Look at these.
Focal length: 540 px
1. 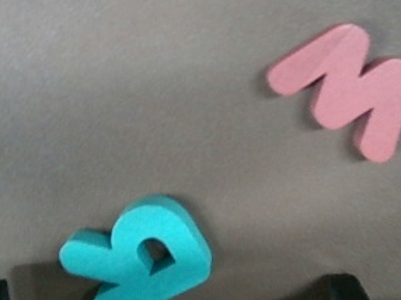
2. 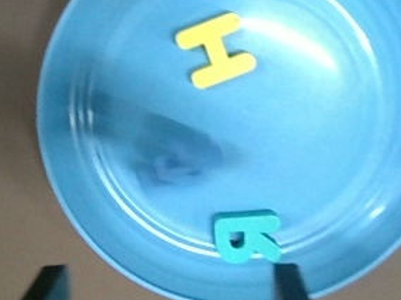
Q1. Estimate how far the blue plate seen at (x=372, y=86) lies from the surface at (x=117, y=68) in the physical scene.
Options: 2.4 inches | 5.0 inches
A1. 5.0 inches

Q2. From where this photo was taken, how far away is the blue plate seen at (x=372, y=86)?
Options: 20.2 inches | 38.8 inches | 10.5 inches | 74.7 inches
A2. 10.5 inches

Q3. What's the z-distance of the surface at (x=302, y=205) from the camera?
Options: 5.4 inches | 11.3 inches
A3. 11.3 inches

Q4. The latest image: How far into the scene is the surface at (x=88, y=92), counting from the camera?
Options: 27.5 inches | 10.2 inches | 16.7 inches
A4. 10.2 inches

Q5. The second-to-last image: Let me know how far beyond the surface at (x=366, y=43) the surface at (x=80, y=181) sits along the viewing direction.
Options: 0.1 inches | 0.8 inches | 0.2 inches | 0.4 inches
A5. 0.8 inches

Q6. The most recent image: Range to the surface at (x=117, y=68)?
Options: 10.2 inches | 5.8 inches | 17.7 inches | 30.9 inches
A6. 10.2 inches

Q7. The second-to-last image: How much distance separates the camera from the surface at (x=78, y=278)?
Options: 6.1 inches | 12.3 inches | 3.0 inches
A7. 6.1 inches

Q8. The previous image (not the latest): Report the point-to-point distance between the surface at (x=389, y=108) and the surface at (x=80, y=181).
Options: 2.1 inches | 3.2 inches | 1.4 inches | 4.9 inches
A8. 3.2 inches

